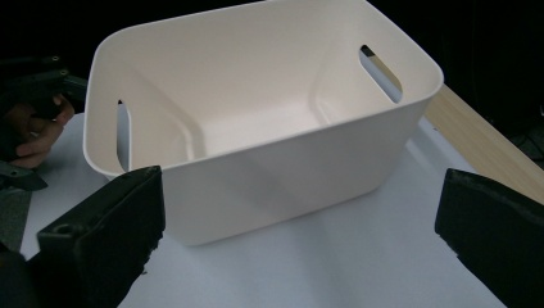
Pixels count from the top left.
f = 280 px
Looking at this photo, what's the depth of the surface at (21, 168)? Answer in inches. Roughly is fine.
Around 8 inches.
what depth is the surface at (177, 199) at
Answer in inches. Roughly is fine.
8 inches, roughly.
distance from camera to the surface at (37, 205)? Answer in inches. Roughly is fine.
Roughly 13 inches from the viewpoint.
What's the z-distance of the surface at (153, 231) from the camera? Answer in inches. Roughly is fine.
Depth: 3 inches.
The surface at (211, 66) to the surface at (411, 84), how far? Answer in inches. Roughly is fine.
About 8 inches, straight-line.
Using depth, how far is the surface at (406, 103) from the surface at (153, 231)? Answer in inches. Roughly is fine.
approx 7 inches
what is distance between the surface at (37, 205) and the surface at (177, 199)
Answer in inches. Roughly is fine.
Approximately 10 inches.
